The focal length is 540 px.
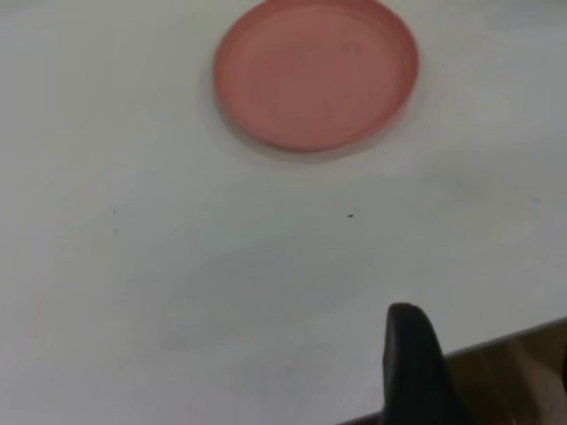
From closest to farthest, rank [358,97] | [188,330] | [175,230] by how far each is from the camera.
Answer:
[188,330] < [175,230] < [358,97]

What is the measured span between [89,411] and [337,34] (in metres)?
0.42

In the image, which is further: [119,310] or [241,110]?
[241,110]

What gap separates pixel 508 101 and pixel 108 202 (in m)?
0.39

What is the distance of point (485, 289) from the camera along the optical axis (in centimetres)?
44.1

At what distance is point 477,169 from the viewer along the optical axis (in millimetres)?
489

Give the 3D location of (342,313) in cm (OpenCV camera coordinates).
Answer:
(4.3, 7.7, 44.0)

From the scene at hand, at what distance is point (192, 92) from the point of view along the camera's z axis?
1.798ft

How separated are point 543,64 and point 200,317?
405 mm

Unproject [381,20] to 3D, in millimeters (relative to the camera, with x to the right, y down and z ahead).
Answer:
(94, -203, 558)

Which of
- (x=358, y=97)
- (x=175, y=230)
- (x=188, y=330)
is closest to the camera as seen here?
(x=188, y=330)

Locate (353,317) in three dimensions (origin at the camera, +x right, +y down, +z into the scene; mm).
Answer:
(52, 80, 438)

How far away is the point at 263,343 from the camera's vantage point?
43.4 cm

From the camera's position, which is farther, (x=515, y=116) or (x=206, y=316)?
(x=515, y=116)

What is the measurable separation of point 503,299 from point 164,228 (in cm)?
29.2

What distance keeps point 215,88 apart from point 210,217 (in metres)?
0.14

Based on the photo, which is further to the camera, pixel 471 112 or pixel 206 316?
pixel 471 112

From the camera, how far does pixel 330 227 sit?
474mm

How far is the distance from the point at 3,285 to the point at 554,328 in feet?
1.48

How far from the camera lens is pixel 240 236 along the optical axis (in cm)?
47.6

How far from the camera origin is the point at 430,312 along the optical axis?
1.427 feet

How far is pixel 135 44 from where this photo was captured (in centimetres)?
58.1

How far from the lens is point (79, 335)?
447mm
